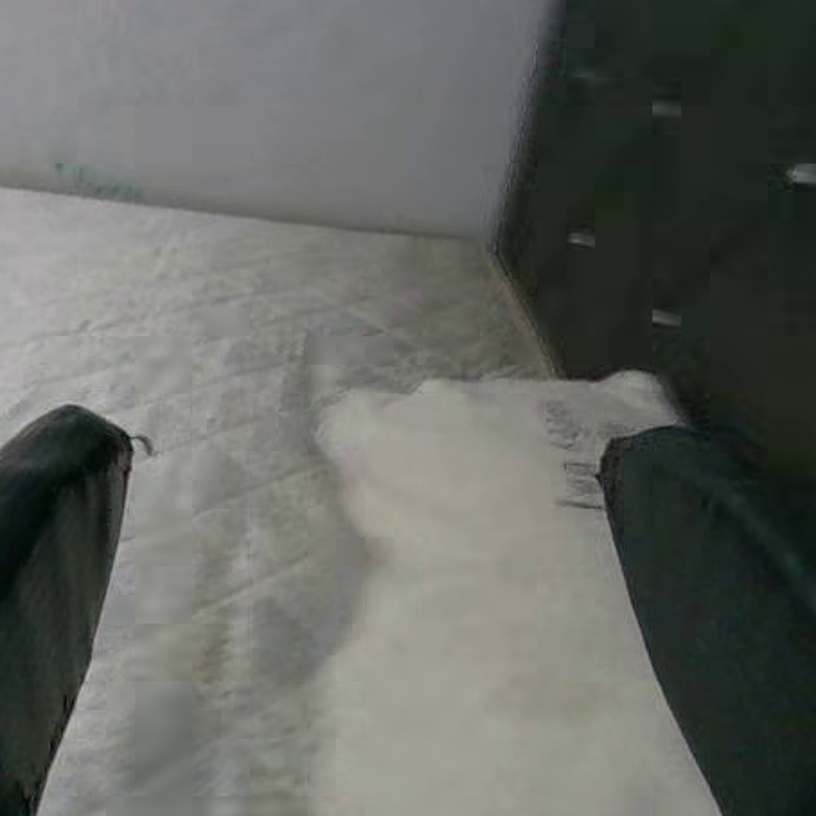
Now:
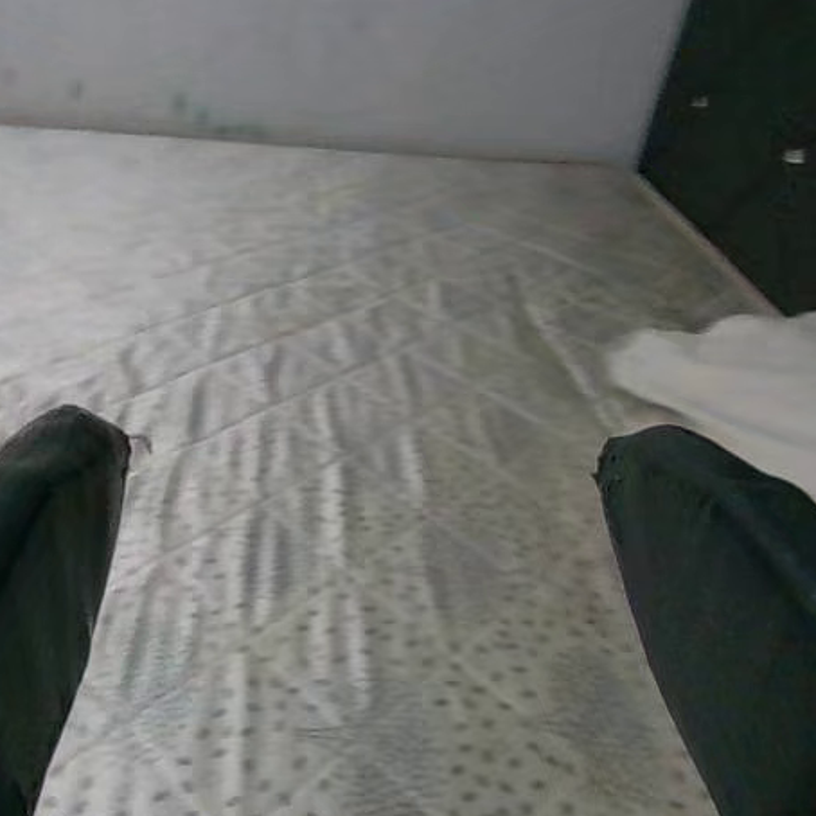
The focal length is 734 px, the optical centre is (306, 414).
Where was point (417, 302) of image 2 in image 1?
[202, 356]
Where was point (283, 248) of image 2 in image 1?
[97, 299]
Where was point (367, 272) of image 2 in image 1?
[167, 325]
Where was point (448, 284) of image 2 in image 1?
[244, 341]
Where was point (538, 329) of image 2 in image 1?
[311, 388]
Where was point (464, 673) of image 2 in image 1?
hidden
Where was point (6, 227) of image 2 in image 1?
out of view
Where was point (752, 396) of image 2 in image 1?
[398, 455]
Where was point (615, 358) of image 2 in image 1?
[329, 416]
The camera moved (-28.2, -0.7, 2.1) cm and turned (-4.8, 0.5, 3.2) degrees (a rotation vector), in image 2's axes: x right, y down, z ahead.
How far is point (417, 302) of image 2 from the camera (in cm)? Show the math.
Match in image 1: (202, 356)
Lens distortion: small
Without the rotation = (202, 356) rotated by (4.8, -0.5, -3.2) degrees = (190, 300)
Disparity in x = 190 - 417 = -227 px
Pixels from centre = 190 - 306 = -116 px
Depth = (focal length * move right - pixels from centre * move ahead) / disparity = (734 * (-28.2) - (-116) * 2.1) / (-227) = (-20698.8 - (-243.6)) / (-227) = -20455.2 / (-227) = 90.1 cm
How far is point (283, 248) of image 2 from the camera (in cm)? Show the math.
Match in image 1: (97, 299)
Lens distortion: small
Without the rotation = (97, 299) rotated by (4.8, -0.5, -3.2) degrees = (79, 247)
Disparity in x = 79 - 283 = -204 px
Pixels from centre = 79 - 306 = -227 px
Depth = (focal length * move right - pixels from centre * move ahead) / disparity = (734 * (-28.2) - (-227) * 2.1) / (-204) = (-20698.8 - (-476.7)) / (-204) = -20222.1 / (-204) = 99.1 cm
